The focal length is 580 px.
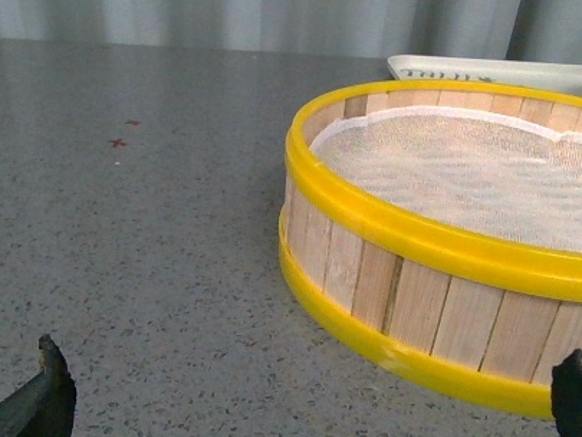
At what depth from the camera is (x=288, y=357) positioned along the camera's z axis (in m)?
0.23

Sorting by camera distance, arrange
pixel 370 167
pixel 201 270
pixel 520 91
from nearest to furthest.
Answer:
pixel 201 270 → pixel 370 167 → pixel 520 91

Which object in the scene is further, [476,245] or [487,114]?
[487,114]

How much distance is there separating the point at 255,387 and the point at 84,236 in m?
0.14

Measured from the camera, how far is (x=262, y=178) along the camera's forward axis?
15.02 inches

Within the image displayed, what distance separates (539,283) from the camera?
0.607 feet

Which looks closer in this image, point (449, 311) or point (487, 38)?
point (449, 311)

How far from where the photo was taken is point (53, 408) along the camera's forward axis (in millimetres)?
85

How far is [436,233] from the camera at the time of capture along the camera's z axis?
0.20 metres

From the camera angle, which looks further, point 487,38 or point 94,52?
point 487,38

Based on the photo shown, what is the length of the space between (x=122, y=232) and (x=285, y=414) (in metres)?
0.15

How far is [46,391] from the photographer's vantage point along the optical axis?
0.08 m

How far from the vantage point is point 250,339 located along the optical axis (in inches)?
9.24

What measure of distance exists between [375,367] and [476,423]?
0.138 feet

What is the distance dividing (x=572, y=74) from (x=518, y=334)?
59.4cm

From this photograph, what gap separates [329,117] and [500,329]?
168 mm

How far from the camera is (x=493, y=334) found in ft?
0.65

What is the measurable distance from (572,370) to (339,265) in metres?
0.13

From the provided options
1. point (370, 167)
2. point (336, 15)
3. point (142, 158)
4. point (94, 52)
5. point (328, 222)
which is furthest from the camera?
point (336, 15)

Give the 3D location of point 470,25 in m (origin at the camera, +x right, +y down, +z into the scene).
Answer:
(0.215, -0.231, 0.720)

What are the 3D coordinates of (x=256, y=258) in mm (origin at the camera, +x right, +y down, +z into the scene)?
(-18, 21, 294)

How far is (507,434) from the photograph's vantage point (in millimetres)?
201

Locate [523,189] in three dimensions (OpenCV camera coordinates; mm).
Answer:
(128, -16, 326)
